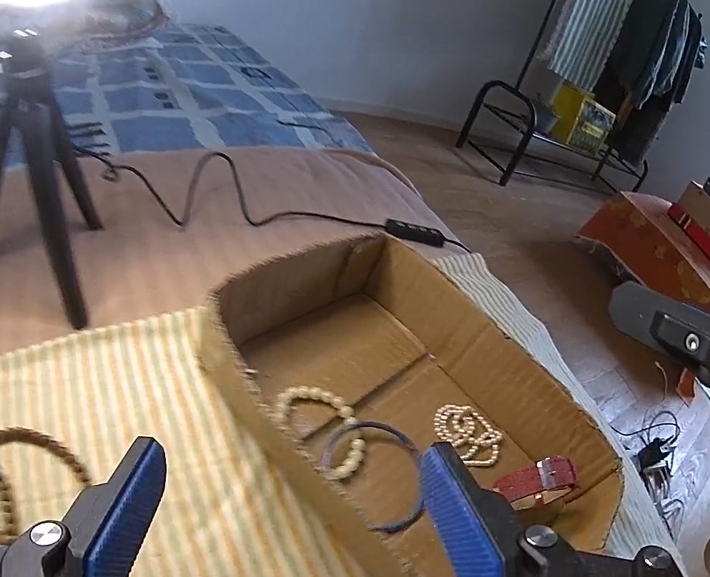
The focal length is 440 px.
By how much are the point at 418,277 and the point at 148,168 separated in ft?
1.022

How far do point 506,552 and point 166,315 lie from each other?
10.73 inches

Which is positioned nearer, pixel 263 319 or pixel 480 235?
pixel 263 319

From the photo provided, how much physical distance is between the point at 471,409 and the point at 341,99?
1697 mm

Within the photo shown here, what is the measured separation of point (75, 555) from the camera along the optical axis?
2.21 inches

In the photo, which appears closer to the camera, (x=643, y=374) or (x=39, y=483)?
(x=39, y=483)

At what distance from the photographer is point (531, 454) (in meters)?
0.297

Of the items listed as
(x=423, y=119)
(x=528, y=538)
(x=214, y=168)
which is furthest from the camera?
(x=423, y=119)

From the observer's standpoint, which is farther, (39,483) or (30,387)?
(30,387)

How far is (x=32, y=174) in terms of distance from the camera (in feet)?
0.704

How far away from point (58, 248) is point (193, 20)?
53.96 inches

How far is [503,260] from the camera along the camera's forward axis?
1257 millimetres

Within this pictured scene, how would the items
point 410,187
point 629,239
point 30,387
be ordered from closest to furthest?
point 30,387, point 410,187, point 629,239

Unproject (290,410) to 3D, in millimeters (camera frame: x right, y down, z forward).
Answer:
(-38, 74, 259)

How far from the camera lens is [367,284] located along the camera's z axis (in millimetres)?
363

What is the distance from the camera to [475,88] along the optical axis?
6.546 ft

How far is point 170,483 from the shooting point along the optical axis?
0.675ft

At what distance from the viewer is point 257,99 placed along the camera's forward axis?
2.401ft

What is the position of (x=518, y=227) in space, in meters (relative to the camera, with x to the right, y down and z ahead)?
(0.581, -0.222, 1.485)

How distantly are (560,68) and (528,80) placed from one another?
0.660ft

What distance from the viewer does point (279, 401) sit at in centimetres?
25.5

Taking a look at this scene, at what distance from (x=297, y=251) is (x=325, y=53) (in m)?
1.571

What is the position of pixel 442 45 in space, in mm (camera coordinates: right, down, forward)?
(423, -1088, 1740)
